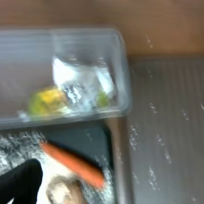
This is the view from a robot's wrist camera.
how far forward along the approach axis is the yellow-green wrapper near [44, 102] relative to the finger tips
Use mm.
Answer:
220 mm
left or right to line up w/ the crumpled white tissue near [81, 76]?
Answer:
left
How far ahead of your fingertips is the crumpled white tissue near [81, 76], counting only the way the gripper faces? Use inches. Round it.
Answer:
10 in
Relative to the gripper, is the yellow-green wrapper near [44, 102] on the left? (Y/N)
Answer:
Y
